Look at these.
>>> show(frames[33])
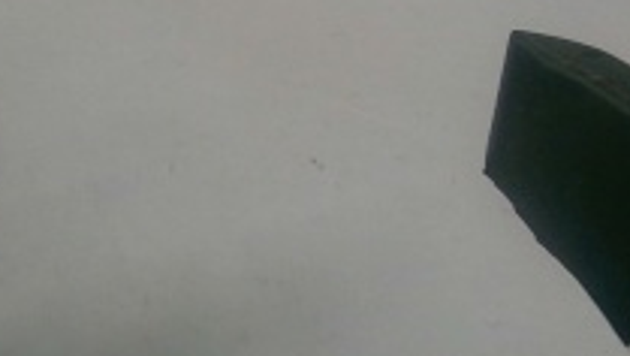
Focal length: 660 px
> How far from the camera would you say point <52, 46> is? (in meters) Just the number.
0.196
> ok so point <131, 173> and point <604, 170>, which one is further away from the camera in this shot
point <131, 173>
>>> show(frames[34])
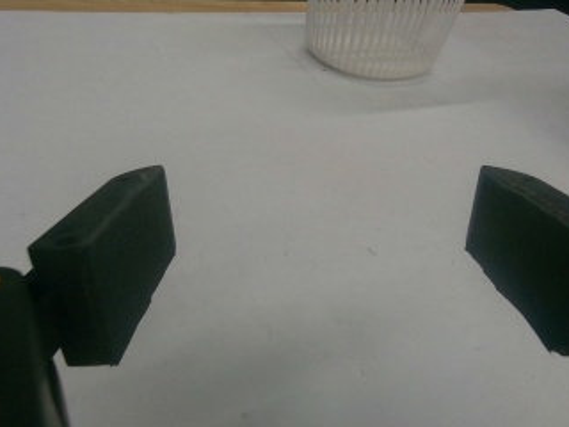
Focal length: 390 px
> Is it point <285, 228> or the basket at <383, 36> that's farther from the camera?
basket at <383, 36>
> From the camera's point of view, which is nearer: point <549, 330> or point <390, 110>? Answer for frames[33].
point <549, 330>
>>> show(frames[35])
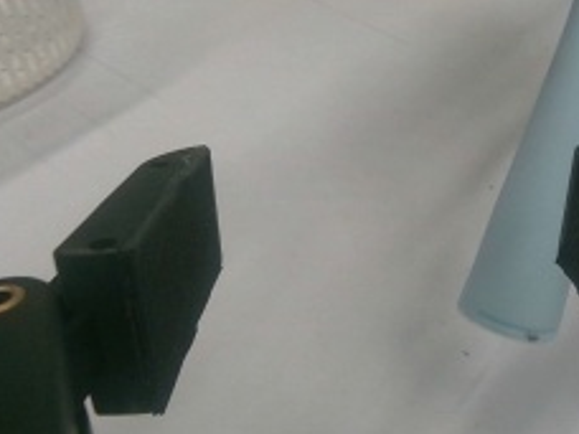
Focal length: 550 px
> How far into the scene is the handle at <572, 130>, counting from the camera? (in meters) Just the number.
0.148
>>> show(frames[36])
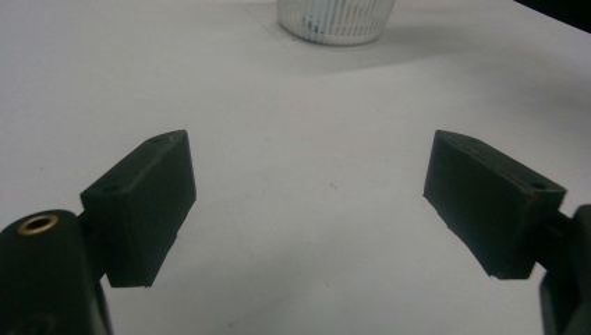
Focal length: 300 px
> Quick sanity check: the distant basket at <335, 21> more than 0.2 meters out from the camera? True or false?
true
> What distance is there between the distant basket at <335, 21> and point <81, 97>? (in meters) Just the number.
0.230
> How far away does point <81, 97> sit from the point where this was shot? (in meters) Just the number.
0.208
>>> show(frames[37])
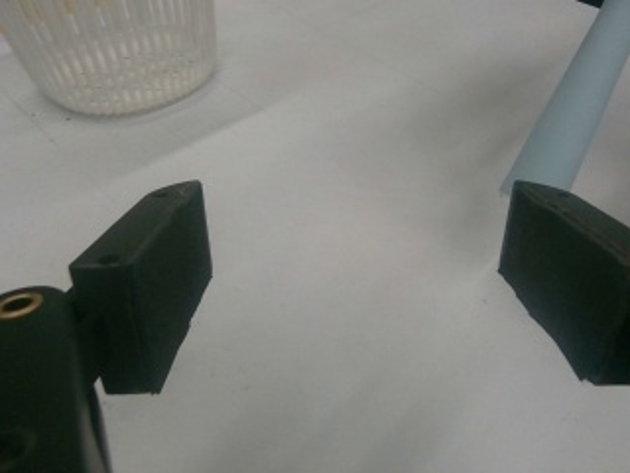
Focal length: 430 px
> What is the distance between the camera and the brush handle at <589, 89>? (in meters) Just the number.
0.188
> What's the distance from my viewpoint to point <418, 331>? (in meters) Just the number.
0.205
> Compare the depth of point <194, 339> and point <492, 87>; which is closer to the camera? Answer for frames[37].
point <194, 339>
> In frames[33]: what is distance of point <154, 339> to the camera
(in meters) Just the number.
0.148
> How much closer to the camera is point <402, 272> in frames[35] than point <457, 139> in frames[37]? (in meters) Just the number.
0.084
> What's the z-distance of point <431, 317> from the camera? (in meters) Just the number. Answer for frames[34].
0.167
